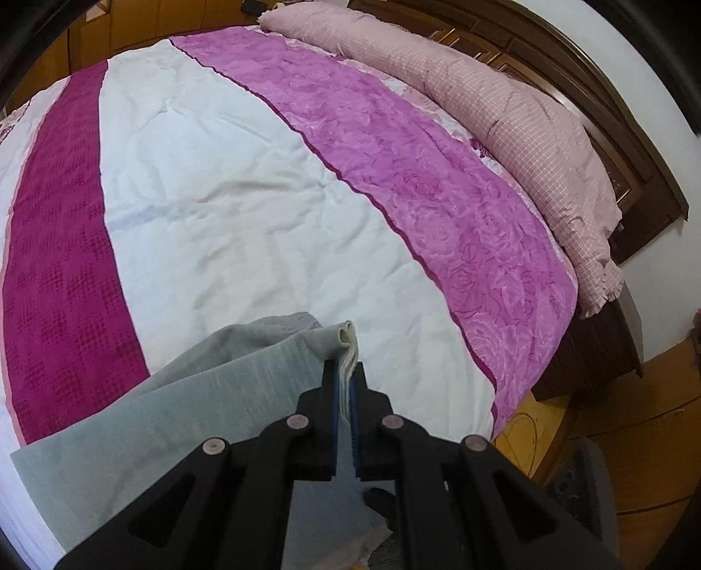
**Question:** From the camera, how far is the spot at pixel 153,194?
A: 0.23 metres
B: 0.12 metres
**Answer:** A

**Question:** What is the depth value of the spot at pixel 425,266?
A: 0.16 metres
B: 0.29 metres
**Answer:** B

**Question:** From the viewpoint of this shot, is the spot at pixel 241,334 under 0.5 metres away?
A: Yes
B: No
**Answer:** A

**Question:** Which one is more distant from the lens: the spot at pixel 149,143 or the spot at pixel 521,131?
A: the spot at pixel 521,131
B: the spot at pixel 149,143
**Answer:** A

**Question:** The spot at pixel 445,201 further away than the spot at pixel 210,430?
A: No
B: Yes
**Answer:** B

**Question:** What's the straight distance from the spot at pixel 210,430 over to the spot at pixel 241,334?
A: 0.14 metres
B: 0.07 metres
**Answer:** B

